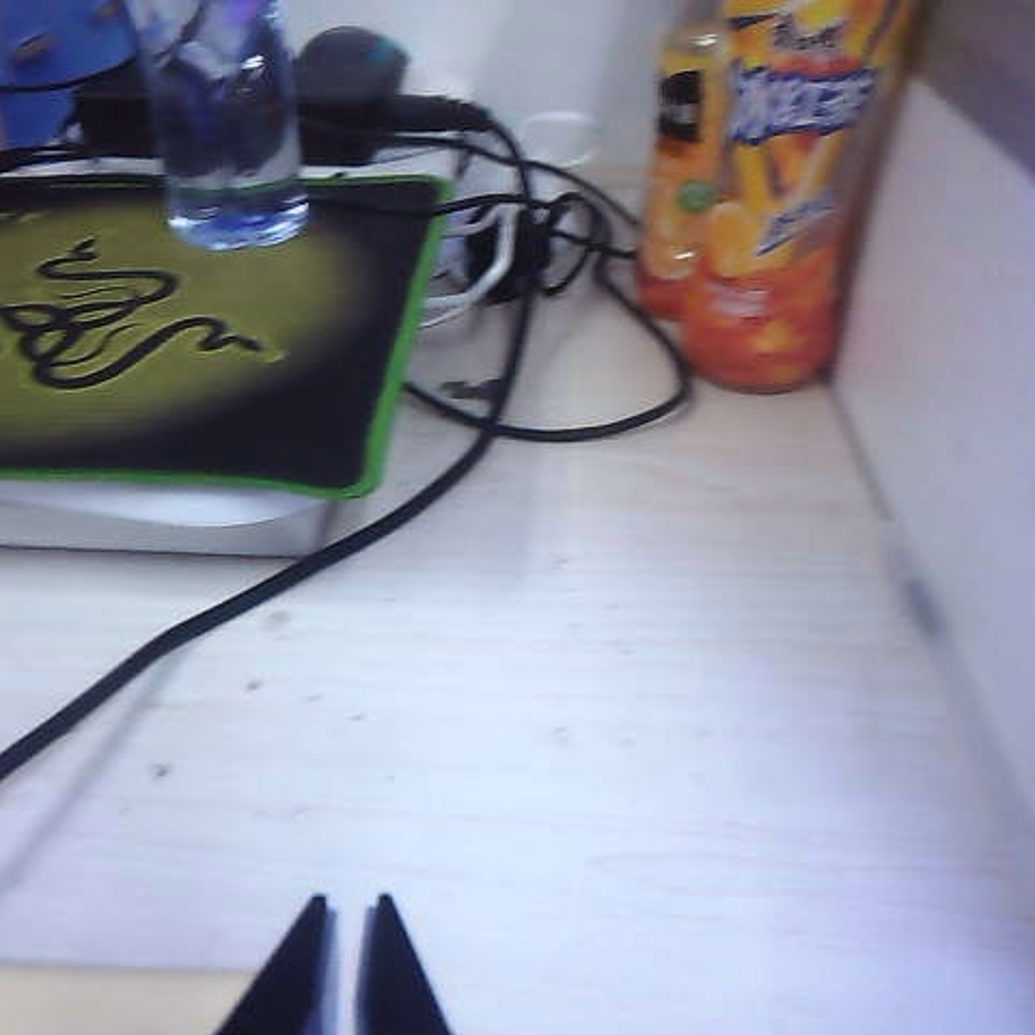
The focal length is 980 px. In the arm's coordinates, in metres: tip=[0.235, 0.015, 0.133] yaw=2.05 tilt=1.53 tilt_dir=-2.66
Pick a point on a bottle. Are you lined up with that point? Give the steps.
Bottle: pixel (216, 59)
Going straight down, the gripper lands: below the image
Error right in the image ≈ -0.082 m
Error up in the image ≈ 0.338 m
Image right, in the arm's axes = (cos(yaw), sin(yaw)) = (cos(2.05), sin(2.05)) = (-0.461, 0.887)
Image up, in the arm's axes = (-sin(yaw), cos(yaw)) = (-0.887, -0.461)
Move = error right · image right + error up · image up = -0.082 · (-0.461, 0.887) + 0.338 · (-0.887, -0.461) = (-0.262, -0.229) m
Target = tip + move = (0.235, 0.015) + (-0.262, -0.229) = (-0.027, -0.214) m
Distance to move = √((-0.262)² + (-0.229)²) = 0.348 m
Lined up (within 0.02 m)? 0.348 ≥ 0.02, so no
